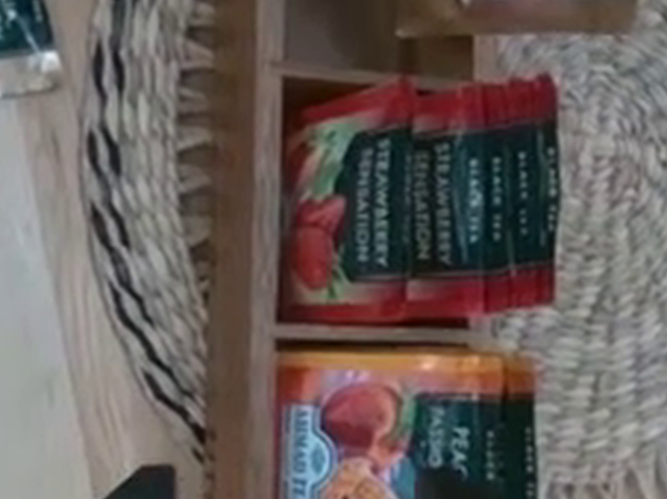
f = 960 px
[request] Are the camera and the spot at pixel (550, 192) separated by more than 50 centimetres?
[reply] no
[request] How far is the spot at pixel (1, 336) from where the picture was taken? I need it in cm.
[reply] roughly 29.6 centimetres
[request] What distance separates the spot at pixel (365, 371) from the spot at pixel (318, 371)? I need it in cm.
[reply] roughly 1.4 centimetres
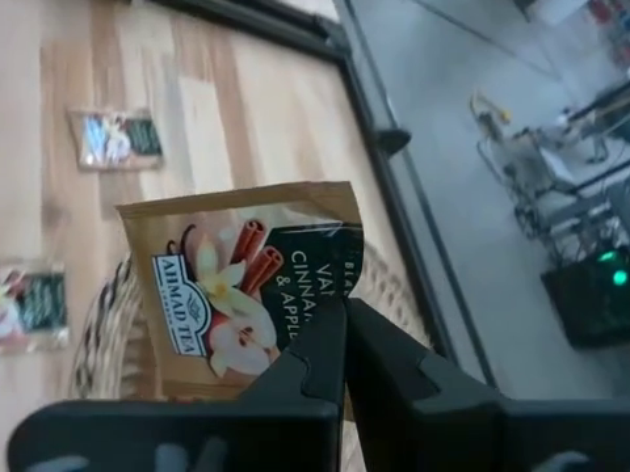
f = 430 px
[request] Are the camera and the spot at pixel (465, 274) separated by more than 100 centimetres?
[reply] yes
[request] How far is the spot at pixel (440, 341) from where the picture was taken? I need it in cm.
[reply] roughly 50.9 centimetres
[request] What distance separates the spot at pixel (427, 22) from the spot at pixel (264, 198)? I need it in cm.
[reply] roughly 389.6 centimetres
